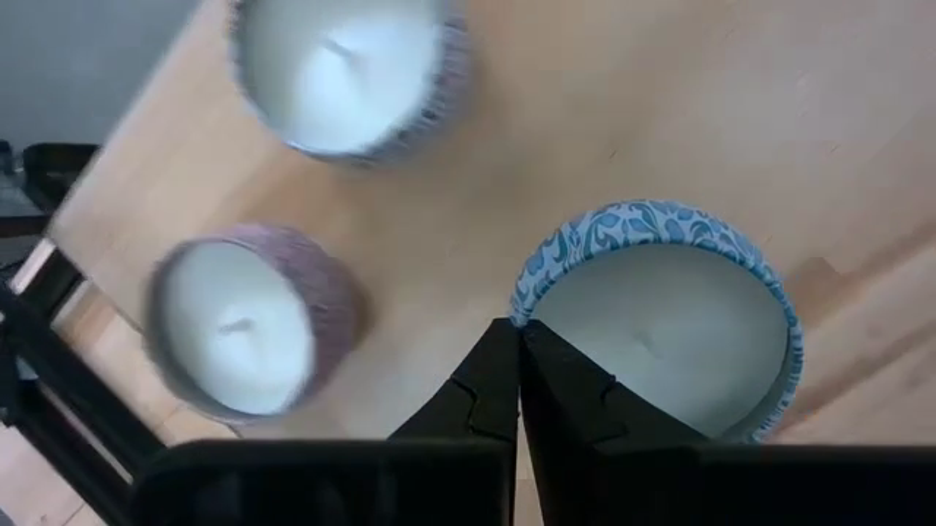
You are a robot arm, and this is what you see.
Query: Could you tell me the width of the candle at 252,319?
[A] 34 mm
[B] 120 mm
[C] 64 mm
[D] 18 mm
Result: [C]
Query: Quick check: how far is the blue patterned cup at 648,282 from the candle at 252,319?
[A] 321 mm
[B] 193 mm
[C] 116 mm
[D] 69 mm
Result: [C]
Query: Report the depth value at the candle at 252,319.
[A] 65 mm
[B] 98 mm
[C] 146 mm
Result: [C]
